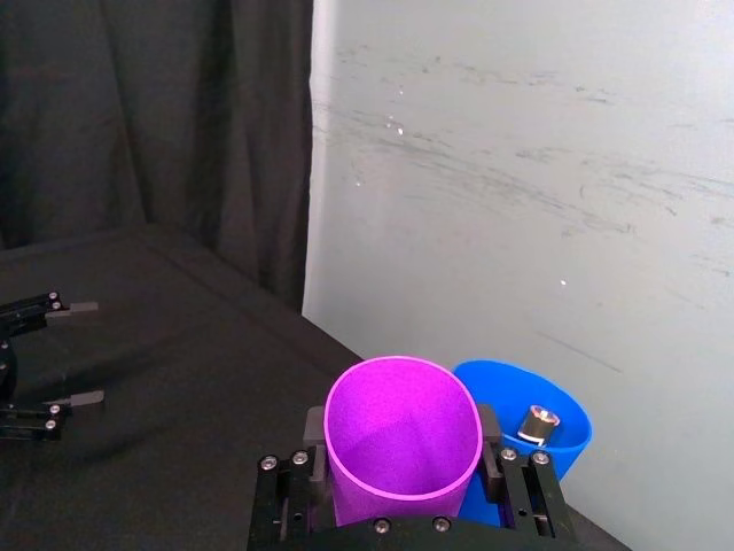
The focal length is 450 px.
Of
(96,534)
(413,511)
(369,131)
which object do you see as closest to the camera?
(413,511)

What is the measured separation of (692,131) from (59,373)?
0.696 meters

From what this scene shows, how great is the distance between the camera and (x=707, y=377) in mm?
533

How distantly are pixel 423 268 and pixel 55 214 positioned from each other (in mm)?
591

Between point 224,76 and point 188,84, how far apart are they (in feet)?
0.203

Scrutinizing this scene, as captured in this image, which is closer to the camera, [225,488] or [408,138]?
[225,488]

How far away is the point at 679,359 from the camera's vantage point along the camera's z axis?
0.548m

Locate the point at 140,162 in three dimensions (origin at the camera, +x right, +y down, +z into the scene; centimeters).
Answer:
(-36.2, -18.3, 72.1)

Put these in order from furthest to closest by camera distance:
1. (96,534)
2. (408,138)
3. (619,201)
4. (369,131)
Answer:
1. (369,131)
2. (408,138)
3. (619,201)
4. (96,534)

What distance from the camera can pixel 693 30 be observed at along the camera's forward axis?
0.451 m

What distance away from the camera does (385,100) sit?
747mm

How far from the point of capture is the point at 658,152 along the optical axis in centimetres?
50.0

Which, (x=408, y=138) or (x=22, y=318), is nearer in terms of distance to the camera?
(x=22, y=318)

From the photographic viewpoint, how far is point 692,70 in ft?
1.511

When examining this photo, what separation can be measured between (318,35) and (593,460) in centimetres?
82.5

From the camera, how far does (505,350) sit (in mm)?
725

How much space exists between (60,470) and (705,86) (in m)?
0.688

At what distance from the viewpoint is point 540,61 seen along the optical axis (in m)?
0.559

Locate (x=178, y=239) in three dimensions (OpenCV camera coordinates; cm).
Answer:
(-30.4, -6.0, 72.9)

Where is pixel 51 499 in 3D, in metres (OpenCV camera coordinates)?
(-0.231, 0.164, 0.328)

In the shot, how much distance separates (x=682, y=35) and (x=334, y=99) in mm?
538

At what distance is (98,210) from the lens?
2.352 feet

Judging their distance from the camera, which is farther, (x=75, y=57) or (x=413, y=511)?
(x=75, y=57)
